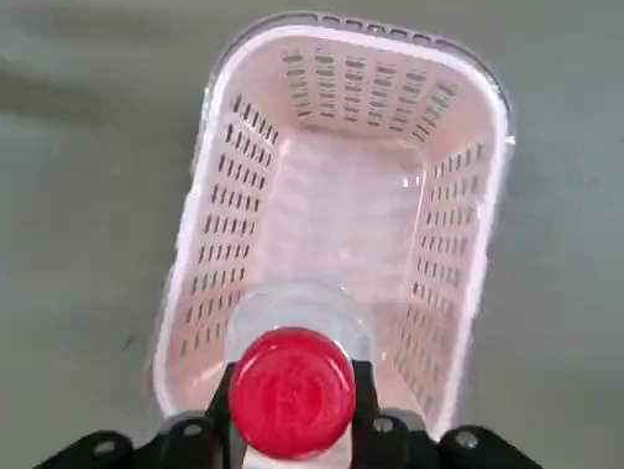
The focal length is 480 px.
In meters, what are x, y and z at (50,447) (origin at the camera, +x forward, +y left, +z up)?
(0.489, 0.259, -0.210)

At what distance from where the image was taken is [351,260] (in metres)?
0.460

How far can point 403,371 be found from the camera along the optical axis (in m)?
0.401

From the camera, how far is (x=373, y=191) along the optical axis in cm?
45.8

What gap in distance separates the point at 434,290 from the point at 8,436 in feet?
1.455

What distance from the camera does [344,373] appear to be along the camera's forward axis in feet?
0.386

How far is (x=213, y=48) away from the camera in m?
0.474

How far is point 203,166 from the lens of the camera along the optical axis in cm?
30.3

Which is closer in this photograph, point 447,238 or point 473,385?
point 447,238

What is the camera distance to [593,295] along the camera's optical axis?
44.9 cm

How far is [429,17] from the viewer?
45.9cm

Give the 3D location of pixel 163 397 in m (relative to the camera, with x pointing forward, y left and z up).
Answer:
(0.305, 0.092, -0.102)

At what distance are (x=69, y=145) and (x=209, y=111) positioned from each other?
0.846 feet

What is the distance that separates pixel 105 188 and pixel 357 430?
17.28 inches

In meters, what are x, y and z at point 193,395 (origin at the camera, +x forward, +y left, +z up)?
(0.333, 0.081, -0.109)

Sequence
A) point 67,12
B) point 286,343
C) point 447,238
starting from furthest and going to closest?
point 67,12, point 447,238, point 286,343

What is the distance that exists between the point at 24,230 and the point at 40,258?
3.2 cm

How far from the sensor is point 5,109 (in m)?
0.490

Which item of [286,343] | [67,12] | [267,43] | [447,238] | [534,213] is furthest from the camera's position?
[67,12]

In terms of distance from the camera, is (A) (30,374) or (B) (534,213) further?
(A) (30,374)

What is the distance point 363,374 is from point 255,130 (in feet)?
0.919

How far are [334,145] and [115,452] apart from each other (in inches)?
15.10

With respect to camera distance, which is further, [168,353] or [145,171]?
[145,171]
